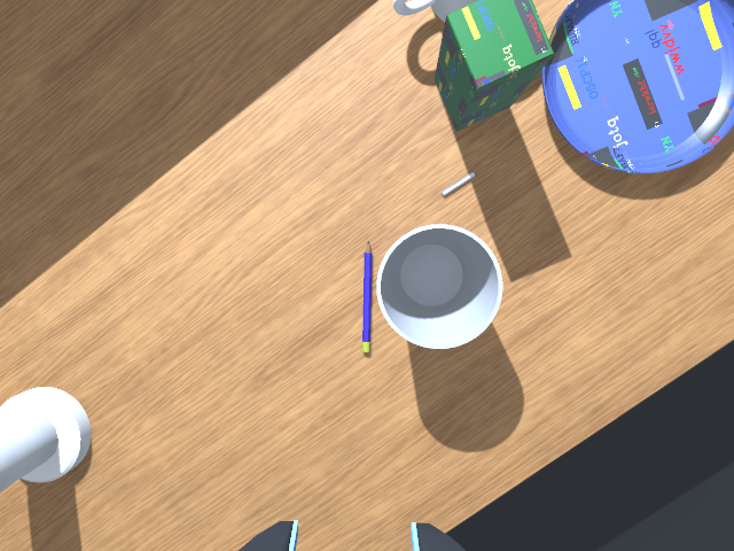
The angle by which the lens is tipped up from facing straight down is 6°.
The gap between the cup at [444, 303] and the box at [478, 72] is 9 centimetres.
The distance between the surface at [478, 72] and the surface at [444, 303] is 21 centimetres.
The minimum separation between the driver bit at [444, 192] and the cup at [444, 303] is 4 centimetres.
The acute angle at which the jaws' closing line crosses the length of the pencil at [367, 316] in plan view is 90°.
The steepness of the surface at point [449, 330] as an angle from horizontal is 83°.
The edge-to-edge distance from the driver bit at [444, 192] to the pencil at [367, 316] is 8 centimetres.
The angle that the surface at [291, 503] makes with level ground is 0°.
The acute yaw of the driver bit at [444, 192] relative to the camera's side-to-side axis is 33°.
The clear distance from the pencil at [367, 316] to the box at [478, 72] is 13 centimetres.
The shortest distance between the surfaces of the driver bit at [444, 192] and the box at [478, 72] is 4 centimetres.
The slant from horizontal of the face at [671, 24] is 0°.
